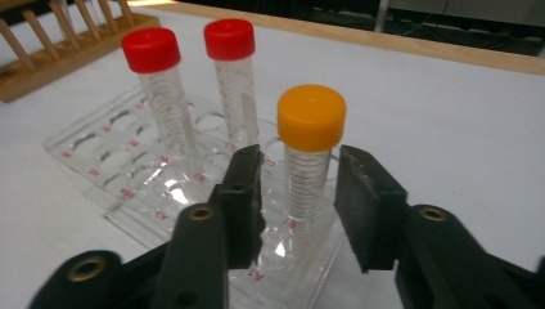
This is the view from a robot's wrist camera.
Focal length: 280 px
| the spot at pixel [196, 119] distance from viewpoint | 6 inches |
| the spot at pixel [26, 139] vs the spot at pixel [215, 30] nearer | the spot at pixel [215, 30] |
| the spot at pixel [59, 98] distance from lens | 13 inches |
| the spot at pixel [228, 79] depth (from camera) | 5 inches |
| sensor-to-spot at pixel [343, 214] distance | 4 inches |
